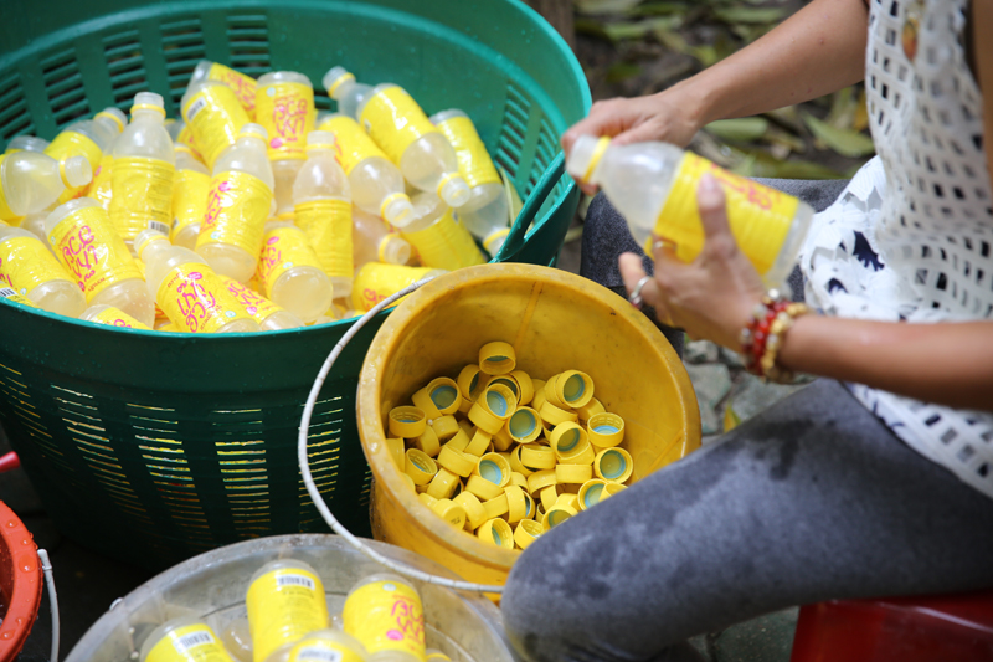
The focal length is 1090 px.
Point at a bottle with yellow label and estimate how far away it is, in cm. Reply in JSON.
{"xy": [675, 210], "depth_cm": 72.9}
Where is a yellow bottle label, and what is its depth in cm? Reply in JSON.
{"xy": [744, 214], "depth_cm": 72.9}
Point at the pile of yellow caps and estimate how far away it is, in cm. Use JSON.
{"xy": [508, 448], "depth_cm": 104.9}
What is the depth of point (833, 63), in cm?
93.1
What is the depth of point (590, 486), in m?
0.972
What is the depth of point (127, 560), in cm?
113.1
